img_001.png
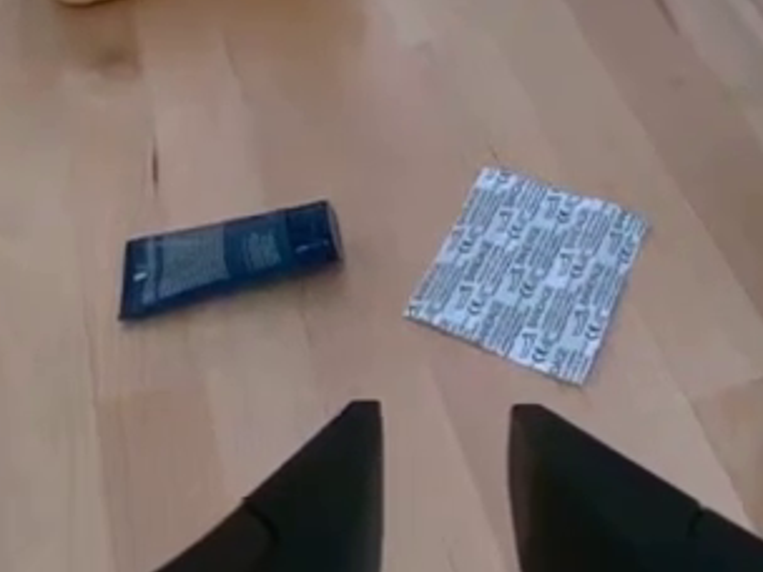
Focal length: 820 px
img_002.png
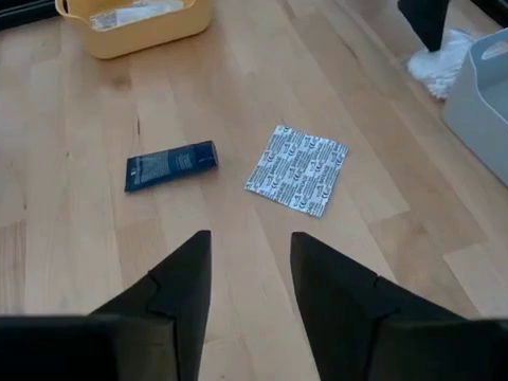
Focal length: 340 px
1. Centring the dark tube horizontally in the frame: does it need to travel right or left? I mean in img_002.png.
right
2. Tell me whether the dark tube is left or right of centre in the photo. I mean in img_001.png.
left
